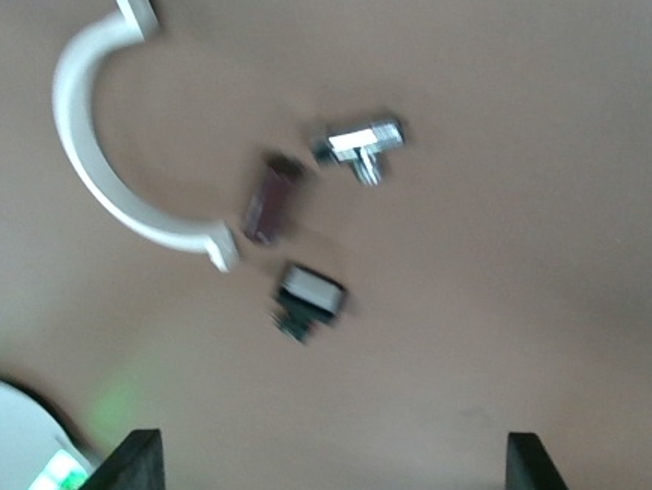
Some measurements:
Less than 9.3 inches between the lens and the surface at <482, 98>?
nope
What's the depth of the surface at <281, 235> in this frame? No need to be exact. Don't use digits.
eighteen inches
Range to the surface at <65, 83>? No need to be exact. Don't use digits.
sixteen inches
camera to the surface at <439, 394> distance pls
No need to be exact. Don't use digits.
nineteen inches
Need depth of the surface at <371, 372> from the camera. No need to be exact. Don't use digits.
twenty inches
Quick one: depth of the surface at <51, 108>? No need to be exact. Don't use digits.
seventeen inches
